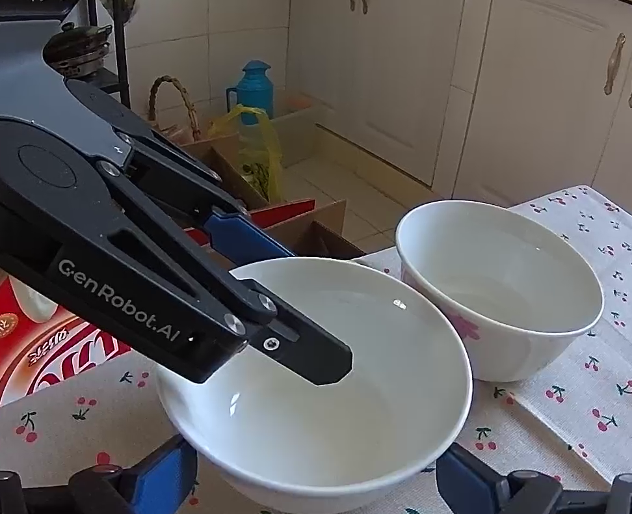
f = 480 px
Prompt: What's the 3D distance the plain white bowl at pixel (335, 429) to the pink-flowered bowl at pixel (502, 292)? Use millimeters.
Response: About 143 millimeters.

Prompt: Which is further off, the pink-flowered bowl at pixel (502, 292) or the plain white bowl at pixel (335, 429)?
Response: The pink-flowered bowl.

Prompt: distance camera the surface at (147, 141)
Use millimeters.
Response: About 188 millimeters.

Prompt: Please report the distance between the lens and the surface at (106, 75). Use millimeters.
Response: About 1195 millimeters.

Prompt: How much further from the camera does the surface at (274, 147) appear to be than the surface at (148, 498)? Use millimeters.
Response: About 1142 millimeters.

Prompt: If I'm looking through this camera, how far away is the surface at (433, 459)? Use millimeters.
Response: About 125 millimeters.

Prompt: how far away is the surface at (211, 420) from the camera in this shot
Use millimeters.
Response: About 152 millimeters.

